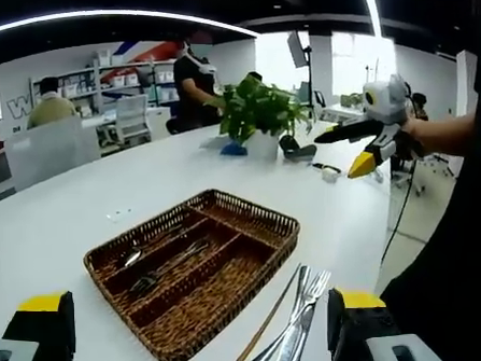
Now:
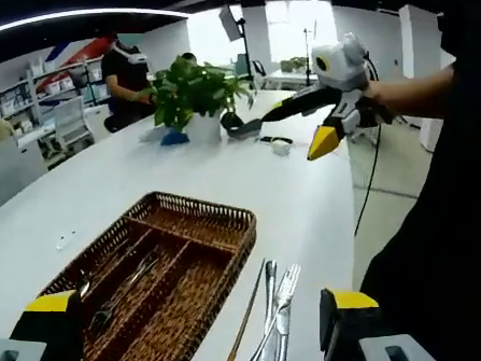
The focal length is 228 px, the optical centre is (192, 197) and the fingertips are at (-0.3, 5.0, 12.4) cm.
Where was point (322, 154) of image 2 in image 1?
[359, 175]
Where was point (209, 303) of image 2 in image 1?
[246, 287]
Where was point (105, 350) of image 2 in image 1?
[140, 311]
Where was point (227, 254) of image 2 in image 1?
[271, 250]
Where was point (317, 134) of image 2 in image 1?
[358, 158]
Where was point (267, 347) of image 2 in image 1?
[289, 335]
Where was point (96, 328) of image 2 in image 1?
[138, 290]
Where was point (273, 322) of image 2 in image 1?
[298, 316]
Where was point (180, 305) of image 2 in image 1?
[220, 285]
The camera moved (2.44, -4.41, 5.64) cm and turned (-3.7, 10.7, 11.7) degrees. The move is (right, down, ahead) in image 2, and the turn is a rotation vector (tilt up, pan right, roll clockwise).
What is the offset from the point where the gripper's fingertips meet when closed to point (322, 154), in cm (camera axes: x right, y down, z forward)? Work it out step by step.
Match in image 1: (359, 175)
Lens distortion: too large to triangulate
Estimated depth ≈ 23.2 cm
Right of the camera ≈ 15.2 cm
Down from the camera ≈ -5.0 cm
Offset = (right, down, depth) − fingertips = (15.2, -5.0, 23.2) − (-0.3, 5.0, 12.4) = (15.5, -10.0, 10.8) cm
If I closed now, would that point be between the fingertips? no
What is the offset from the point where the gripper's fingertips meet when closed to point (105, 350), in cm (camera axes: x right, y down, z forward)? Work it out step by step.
Match in image 1: (140, 311)
Lens distortion: too large to triangulate
Estimated depth ≈ 23.0 cm
Right of the camera ≈ -11.3 cm
Down from the camera ≈ 19.9 cm
Offset = (right, down, depth) − fingertips = (-11.3, 19.9, 23.0) − (-0.3, 5.0, 12.4) = (-11.0, 14.9, 10.6) cm
If I closed now, would that point be between the fingertips? no
